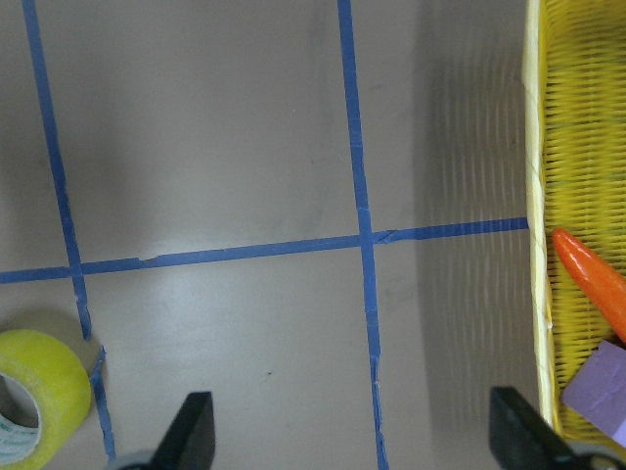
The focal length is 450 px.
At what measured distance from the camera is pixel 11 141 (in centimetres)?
36.2

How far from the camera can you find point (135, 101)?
0.35 m

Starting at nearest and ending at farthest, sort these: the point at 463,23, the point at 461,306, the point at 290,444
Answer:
the point at 463,23, the point at 461,306, the point at 290,444

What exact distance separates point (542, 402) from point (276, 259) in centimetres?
22.0

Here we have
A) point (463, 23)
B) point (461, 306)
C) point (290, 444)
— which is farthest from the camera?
point (290, 444)

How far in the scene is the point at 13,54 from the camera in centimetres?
34.9

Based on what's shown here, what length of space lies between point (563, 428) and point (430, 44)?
0.33 m

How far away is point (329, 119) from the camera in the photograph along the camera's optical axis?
0.35m

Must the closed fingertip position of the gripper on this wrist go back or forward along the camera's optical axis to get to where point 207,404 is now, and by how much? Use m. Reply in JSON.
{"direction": "back", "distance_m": 0.021}

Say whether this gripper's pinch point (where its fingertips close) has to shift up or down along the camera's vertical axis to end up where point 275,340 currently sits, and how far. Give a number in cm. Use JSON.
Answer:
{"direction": "down", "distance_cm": 3.0}

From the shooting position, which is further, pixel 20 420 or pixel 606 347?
pixel 20 420

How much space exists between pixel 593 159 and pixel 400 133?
0.486 feet

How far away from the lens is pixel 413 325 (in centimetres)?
37.9

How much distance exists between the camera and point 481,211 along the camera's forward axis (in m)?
0.36

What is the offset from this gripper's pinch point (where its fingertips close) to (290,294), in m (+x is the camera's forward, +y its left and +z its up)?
(0.217, 0.032, 0.010)

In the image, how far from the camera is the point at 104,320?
38.5 centimetres

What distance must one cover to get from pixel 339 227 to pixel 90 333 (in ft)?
0.76

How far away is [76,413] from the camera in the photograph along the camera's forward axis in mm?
376

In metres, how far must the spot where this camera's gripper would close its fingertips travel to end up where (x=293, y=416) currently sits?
0.26

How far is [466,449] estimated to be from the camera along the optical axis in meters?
0.40

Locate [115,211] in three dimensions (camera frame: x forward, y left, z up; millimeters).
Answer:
(369, 161, 21)

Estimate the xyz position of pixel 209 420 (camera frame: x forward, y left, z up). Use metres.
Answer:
(0.143, 0.033, -0.058)

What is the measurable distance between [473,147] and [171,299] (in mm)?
274

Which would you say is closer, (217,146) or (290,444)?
(217,146)

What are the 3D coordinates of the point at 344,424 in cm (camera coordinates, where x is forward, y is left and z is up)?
(39.6, -2.7, -16.4)

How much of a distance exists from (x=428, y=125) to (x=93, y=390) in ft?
1.18
